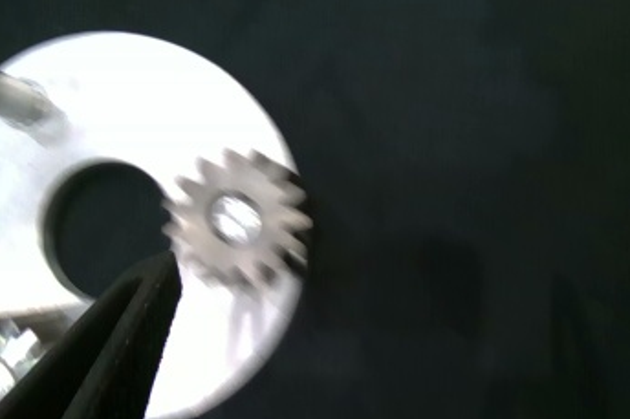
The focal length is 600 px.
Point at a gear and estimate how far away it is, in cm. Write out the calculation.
Position in the image: (233, 229)
Opposite edges: (168, 210), (306, 228)
Size in the image = sqrt((306 - 168)^2 + (228 - 210)^2) = 139 px
True size ≈ 4.6 cm
Distance = focal length * true size / size in the image = 600 * 4.6 / 139 = 19.9 cm
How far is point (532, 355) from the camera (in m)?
0.198
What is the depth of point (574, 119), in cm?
19.2
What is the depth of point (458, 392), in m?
0.201
